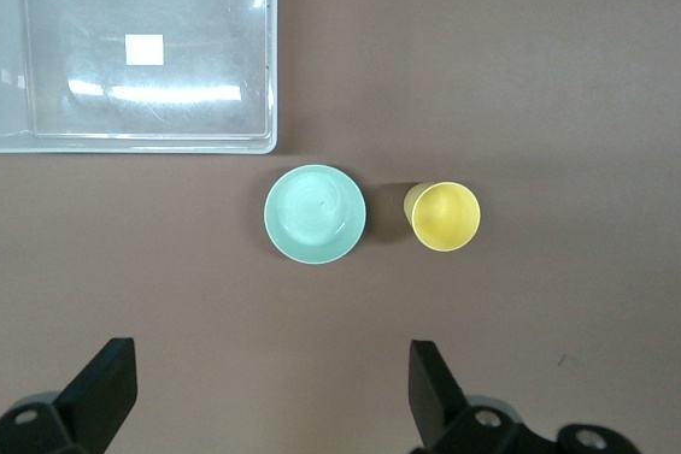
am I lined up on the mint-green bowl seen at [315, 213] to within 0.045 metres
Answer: yes
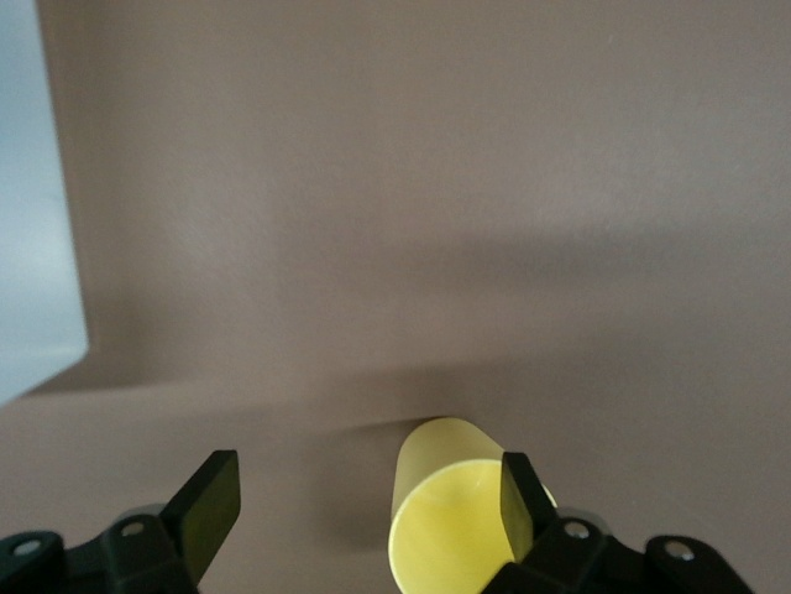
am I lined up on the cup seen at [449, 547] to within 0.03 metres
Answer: no
